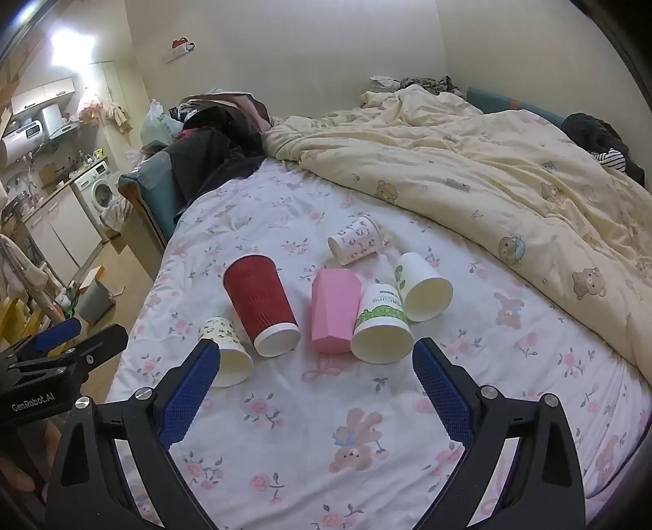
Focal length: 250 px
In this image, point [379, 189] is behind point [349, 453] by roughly 31.2 cm.
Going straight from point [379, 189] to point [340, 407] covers 43.9 cm.
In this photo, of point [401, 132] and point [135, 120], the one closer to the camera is point [401, 132].
